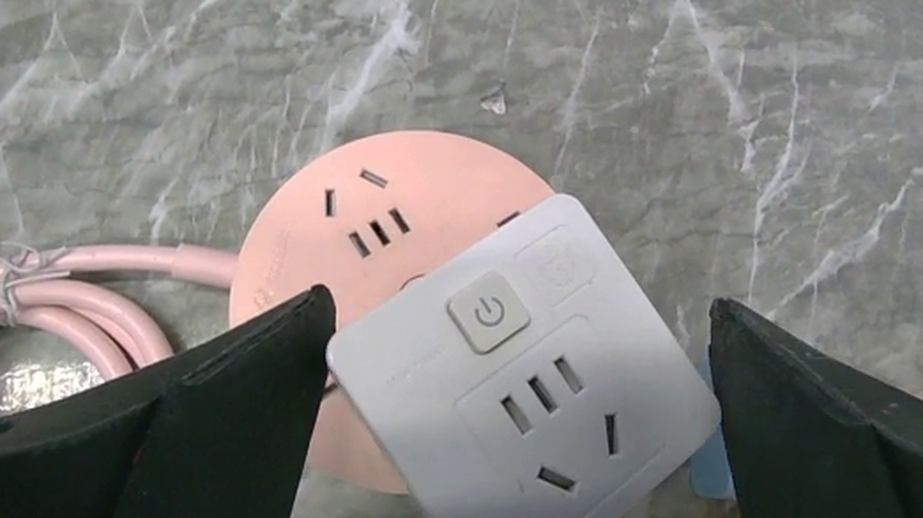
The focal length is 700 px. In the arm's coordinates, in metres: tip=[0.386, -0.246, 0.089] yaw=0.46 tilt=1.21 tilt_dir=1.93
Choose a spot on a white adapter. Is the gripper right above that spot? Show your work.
White adapter: at (533, 402)
Spot straight below the gripper: (520, 311)
Gap right in the image ≈ -0.001 m
Gap up in the image ≈ -0.021 m
Image right, in the arm's axes = (cos(yaw), sin(yaw)) = (cos(0.46), sin(0.46)) = (0.896, 0.444)
Image up, in the arm's axes = (-sin(yaw), cos(yaw)) = (-0.444, 0.896)
Move = gap right * image right + gap up * image up = -0.001 * (0.896, 0.444) + (-0.021) * (-0.444, 0.896) = (0.008, -0.019) m
New position = tip + move = (0.386, -0.246) + (0.008, -0.019) = (0.394, -0.265) m
Length of the move = sqrt(0.008^2 + (-0.019)^2) = 0.021 m
Lined up (within 0.02 m)? 0.021 >= 0.02, so no
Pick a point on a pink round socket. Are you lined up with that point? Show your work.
Pink round socket: at (365, 216)
Spot straight below the gripper: (520, 311)
Gap right in the image ≈ -0.035 m
Gap up in the image ≈ 0.032 m
Image right, in the arm's axes = (cos(yaw), sin(yaw)) = (cos(0.46), sin(0.46)) = (0.896, 0.444)
Image up, in the arm's axes = (-sin(yaw), cos(yaw)) = (-0.444, 0.896)
Move = gap right * image right + gap up * image up = -0.035 * (0.896, 0.444) + 0.032 * (-0.444, 0.896) = (-0.046, 0.013) m
New position = tip + move = (0.386, -0.246) + (-0.046, 0.013) = (0.340, -0.233) m
Length of the move = sqrt((-0.046)^2 + 0.013^2) = 0.048 m
Lined up (within 0.02 m)? 0.048 >= 0.02, so no
